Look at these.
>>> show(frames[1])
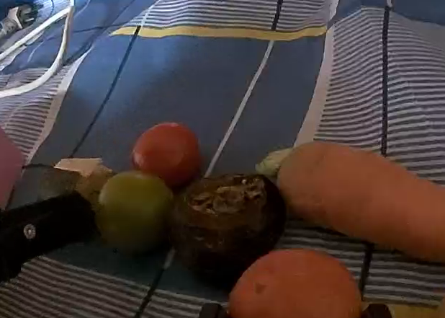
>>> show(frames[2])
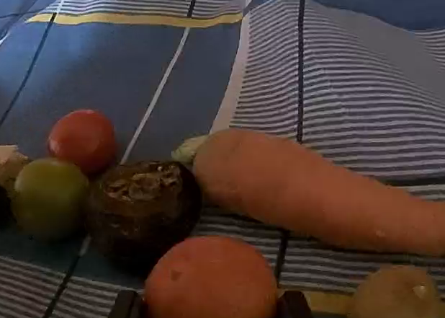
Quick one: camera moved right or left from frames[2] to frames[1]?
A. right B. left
B. left
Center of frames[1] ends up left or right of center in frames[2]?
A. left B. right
A. left
